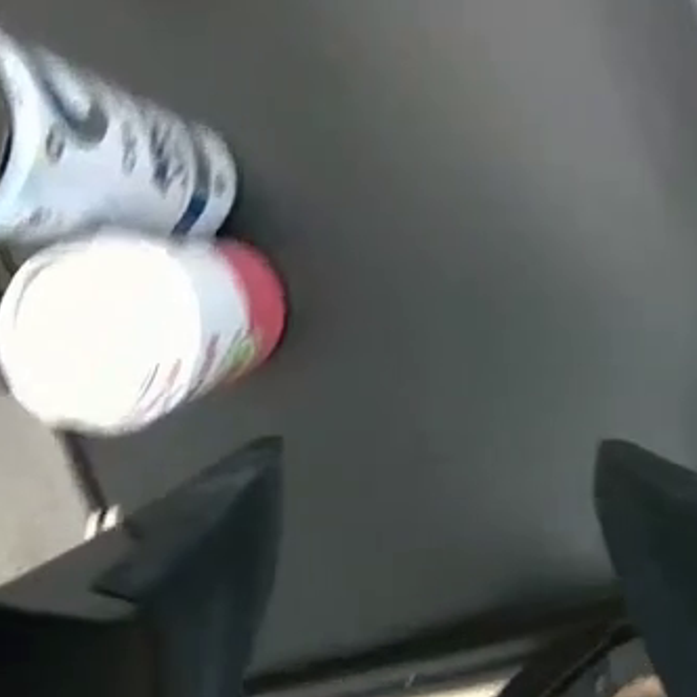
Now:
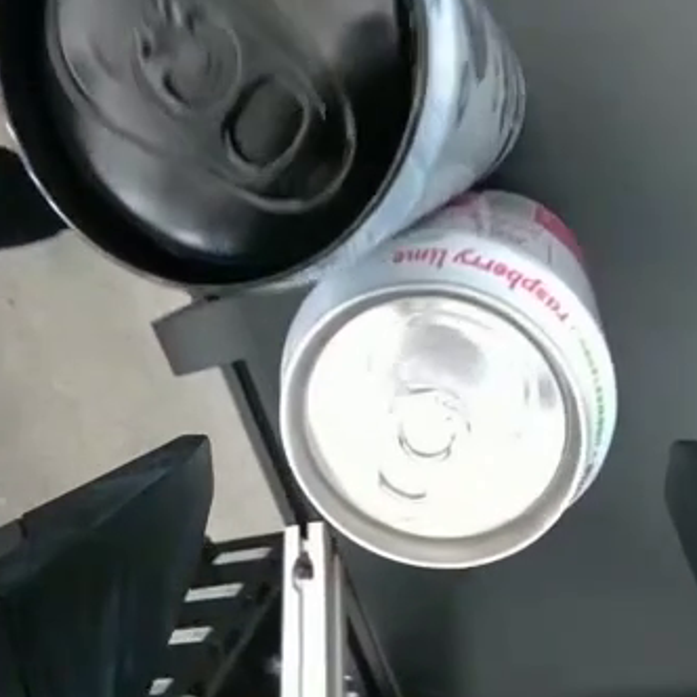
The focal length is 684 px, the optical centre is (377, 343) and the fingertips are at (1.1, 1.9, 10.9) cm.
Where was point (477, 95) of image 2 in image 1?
[90, 150]
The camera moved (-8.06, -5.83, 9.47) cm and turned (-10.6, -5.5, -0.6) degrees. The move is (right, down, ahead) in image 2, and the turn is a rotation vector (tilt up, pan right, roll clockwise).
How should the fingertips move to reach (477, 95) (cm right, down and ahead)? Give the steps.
Match in image 1: (90, 150)
Lens distortion: small
Without the rotation = (90, 150) rotated by (10.6, 5.5, 0.6) degrees = (150, 11)
Shift in x = 150 - 477 = -327 px
Pixels from centre = 150 - 377 = -227 px
Depth = (focal length × move right - pixels from centre × move ahead) / shift = (684 × (-8.06) - (-227) × 9.47) / (-327) = (-5513.04 - (-2149.69)) / (-327) = -3363.35 / (-327) = 10.3 cm
Right of the camera = (x - centre x) × depth / focal length = (477 - 377) × 10.3 / 684 = 1.5 cm
Down from the camera = (y - centre y) × depth / focal length = (95 - 343) × 10.3 / 684 = -3.7 cm
From the fingertips = (right, down, depth) - fingertips = (1.5, -3.7, 10.3) - (1.1, 1.9, 10.9) = (0.4, -5.6, -0.6) cm
Between the fingers? no
